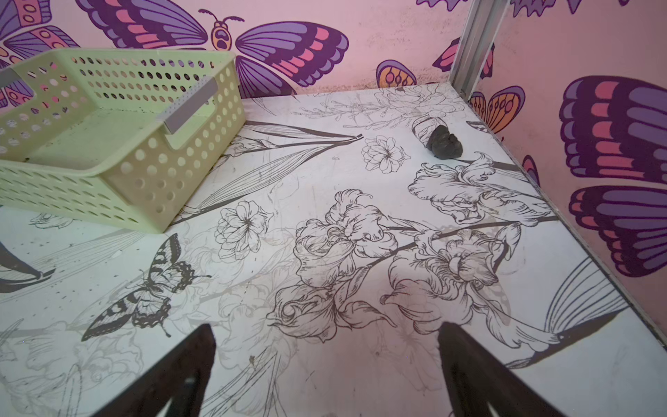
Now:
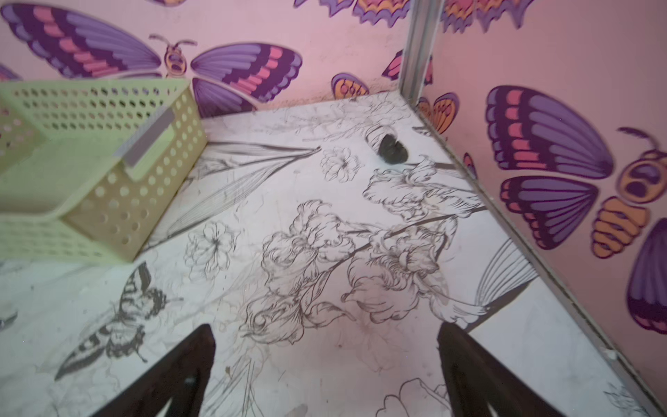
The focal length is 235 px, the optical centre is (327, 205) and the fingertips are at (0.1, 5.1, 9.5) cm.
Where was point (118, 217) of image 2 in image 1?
[154, 184]
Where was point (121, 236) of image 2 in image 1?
[156, 204]
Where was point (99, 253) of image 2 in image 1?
[134, 219]
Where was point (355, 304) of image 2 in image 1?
[396, 308]
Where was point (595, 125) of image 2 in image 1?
out of view
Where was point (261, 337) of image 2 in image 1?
[289, 330]
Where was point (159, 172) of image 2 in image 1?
[198, 144]
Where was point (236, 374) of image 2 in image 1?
[260, 366]
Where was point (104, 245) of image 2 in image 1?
[139, 211]
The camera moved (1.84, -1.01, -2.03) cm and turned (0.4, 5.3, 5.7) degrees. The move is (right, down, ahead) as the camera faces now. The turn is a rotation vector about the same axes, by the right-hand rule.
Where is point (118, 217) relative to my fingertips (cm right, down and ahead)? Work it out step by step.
In image 1: (154, 184)
Lens distortion: small, but non-square pixels can throw off triangulation
Estimated depth: about 20.8 cm
Right of the camera = (x - centre x) * depth / focal length = (118 - 327) * 20.8 / 235 = -18.5 cm
Down from the camera = (y - centre y) * depth / focal length = (217 - 205) * 20.8 / 235 = 1.1 cm
From the fingertips = (right, down, depth) - fingertips = (-18.5, 1.1, 20.8) - (0.1, 5.1, 9.5) = (-18.6, -4.0, 11.3) cm
Between the fingers? no
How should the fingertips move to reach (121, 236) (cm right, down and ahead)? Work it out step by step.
In image 1: (156, 204)
Lens distortion: small, but non-square pixels can throw off triangulation
Estimated depth: about 21.4 cm
Right of the camera = (x - centre x) * depth / focal length = (121 - 327) * 21.4 / 235 = -18.8 cm
Down from the camera = (y - centre y) * depth / focal length = (236 - 205) * 21.4 / 235 = 2.8 cm
From the fingertips = (right, down, depth) - fingertips = (-18.8, 2.8, 21.4) - (0.1, 5.1, 9.5) = (-18.9, -2.3, 11.9) cm
Between the fingers? no
